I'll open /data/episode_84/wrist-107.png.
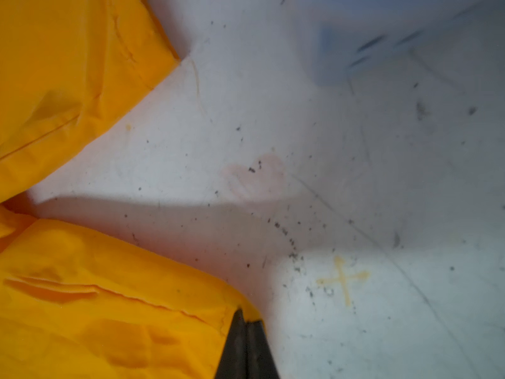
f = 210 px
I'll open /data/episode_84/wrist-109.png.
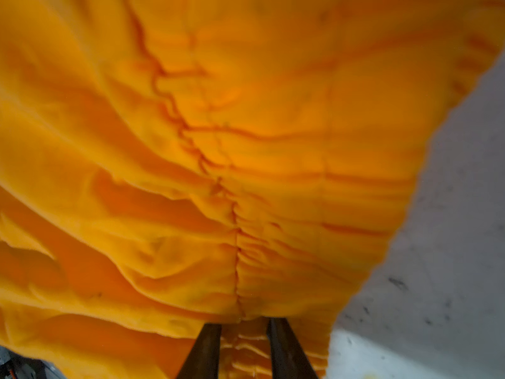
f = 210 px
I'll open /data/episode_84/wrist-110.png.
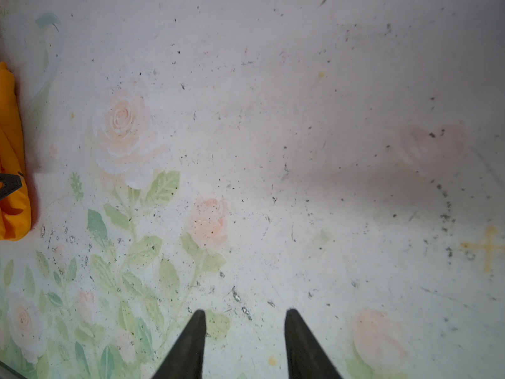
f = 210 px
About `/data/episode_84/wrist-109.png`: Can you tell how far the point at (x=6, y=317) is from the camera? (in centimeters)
Approximately 11.0cm.
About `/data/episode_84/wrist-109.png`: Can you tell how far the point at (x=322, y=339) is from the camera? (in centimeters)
The point at (x=322, y=339) sits about 9.8cm away.
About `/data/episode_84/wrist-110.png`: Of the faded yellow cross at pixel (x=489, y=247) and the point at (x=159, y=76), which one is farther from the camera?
My answer is the point at (x=159, y=76).
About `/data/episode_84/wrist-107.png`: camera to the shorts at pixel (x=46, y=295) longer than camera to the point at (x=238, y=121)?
Yes
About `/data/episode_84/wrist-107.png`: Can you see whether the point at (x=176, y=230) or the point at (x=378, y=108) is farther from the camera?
The point at (x=176, y=230) is more distant.
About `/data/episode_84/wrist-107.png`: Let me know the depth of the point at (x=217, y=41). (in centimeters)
11.0cm or so.
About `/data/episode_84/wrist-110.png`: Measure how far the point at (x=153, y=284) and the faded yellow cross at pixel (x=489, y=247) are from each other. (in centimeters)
About 28.0cm, straight-line.
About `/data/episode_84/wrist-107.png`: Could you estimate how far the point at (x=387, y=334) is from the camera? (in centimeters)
Estimated at 11.1cm.
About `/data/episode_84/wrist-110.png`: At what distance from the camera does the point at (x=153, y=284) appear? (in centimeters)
About 22.8cm from the camera.
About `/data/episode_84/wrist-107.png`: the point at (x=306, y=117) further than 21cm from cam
No
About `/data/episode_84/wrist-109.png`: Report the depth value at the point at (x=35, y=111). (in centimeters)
It's 7.3cm away.
